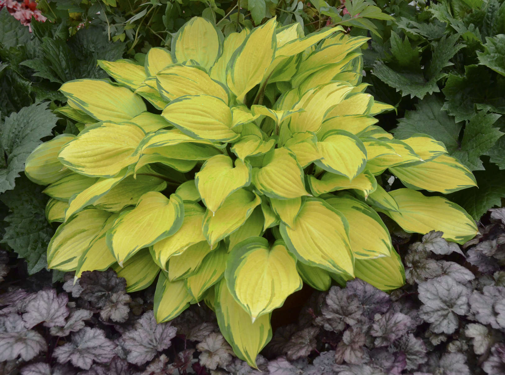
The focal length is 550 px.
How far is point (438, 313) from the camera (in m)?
0.647
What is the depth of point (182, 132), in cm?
70.3
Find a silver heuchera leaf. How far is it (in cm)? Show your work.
Position in the image: (86, 349)
Opposite edges: (53, 354), (114, 344)
Size in the image = sqrt((114 - 53)^2 + (354 - 344)^2) = 62 px
True size: about 7.3 cm
Distance from the camera = focal length * true size / size in the image = 550 * 7.3 / 62 = 64.8 cm
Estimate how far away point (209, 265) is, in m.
0.701
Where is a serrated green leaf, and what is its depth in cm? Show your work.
Position in the image: (429, 123)
Opposite edges: (400, 118), (459, 130)
Size in the image = sqrt((459 - 400)^2 + (130 - 118)^2) = 60 px
True size: about 9.8 cm
Distance from the camera = focal length * true size / size in the image = 550 * 9.8 / 60 = 89.8 cm
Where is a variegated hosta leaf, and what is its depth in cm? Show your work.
Position in the image: (432, 215)
Opposite edges: (389, 193), (478, 232)
Size in the image = sqrt((478 - 389)^2 + (232 - 193)^2) = 97 px
True size: about 13.3 cm
Distance from the camera = focal length * true size / size in the image = 550 * 13.3 / 97 = 75.4 cm
